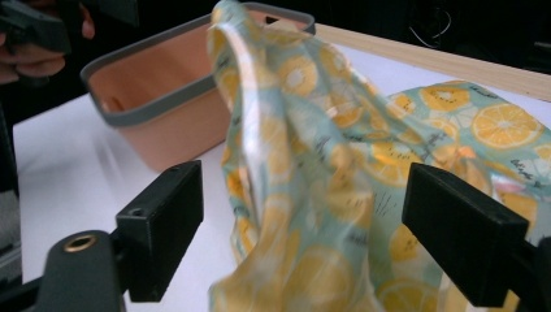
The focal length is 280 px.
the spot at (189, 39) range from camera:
42.2 centimetres.
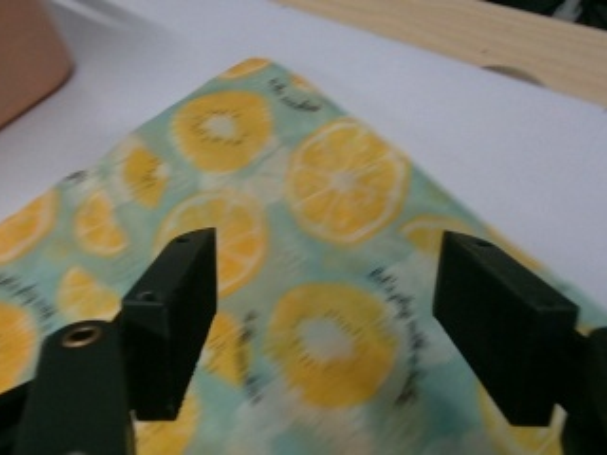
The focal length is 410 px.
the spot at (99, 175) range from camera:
19.0 centimetres.
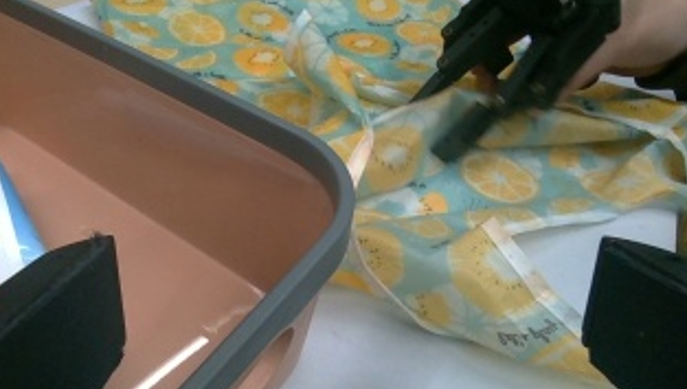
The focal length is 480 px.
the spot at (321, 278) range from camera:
13.0 centimetres.
